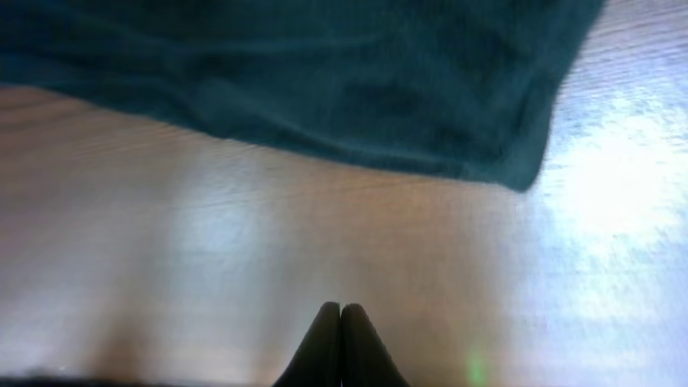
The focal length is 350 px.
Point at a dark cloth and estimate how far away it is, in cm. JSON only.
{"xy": [398, 85], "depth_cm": 14.2}
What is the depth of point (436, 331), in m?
0.24
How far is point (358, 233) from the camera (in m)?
0.19
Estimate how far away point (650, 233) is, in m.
0.16
